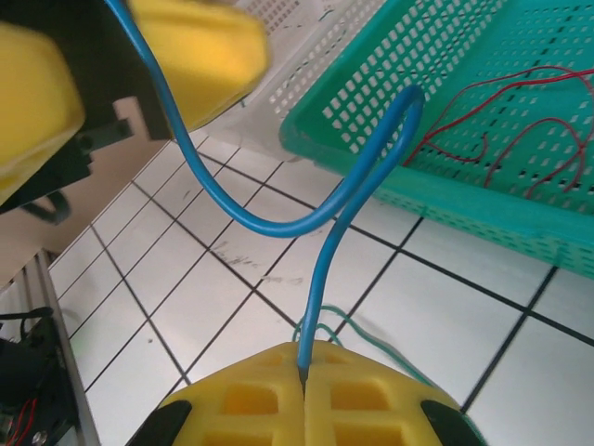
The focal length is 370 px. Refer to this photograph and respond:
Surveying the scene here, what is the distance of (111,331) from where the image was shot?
0.42 meters

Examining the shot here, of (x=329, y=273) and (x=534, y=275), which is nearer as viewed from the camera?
(x=534, y=275)

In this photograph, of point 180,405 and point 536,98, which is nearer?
point 180,405

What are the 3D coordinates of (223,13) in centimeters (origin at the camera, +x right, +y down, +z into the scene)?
(-2.6, -7.4, 12.7)

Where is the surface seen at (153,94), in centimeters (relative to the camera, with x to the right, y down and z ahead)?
(-6.1, -5.7, 15.6)

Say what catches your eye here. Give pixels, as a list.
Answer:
- blue cable (325,214)

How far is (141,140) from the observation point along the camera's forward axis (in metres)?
0.69

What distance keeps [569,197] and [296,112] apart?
20.4 centimetres

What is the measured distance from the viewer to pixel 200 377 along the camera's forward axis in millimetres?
322

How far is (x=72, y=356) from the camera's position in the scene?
1.419ft

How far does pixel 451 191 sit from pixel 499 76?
23.7 cm

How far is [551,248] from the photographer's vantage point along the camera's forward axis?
0.20 metres

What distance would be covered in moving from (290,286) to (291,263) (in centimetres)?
2.5

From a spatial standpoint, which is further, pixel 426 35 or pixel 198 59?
pixel 426 35

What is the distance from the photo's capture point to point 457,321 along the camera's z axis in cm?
24.4

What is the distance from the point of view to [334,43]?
373mm

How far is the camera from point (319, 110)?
0.965 ft

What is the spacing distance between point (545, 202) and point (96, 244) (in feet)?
1.91
